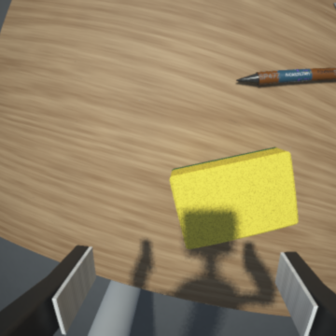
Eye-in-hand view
In the pointing direction, the distance still to close between the jaws and the marker seen at (303,75) is 0.140 m.
Taken left-right from the claw, the marker seen at (303,75) is located 0.110 m to the right.
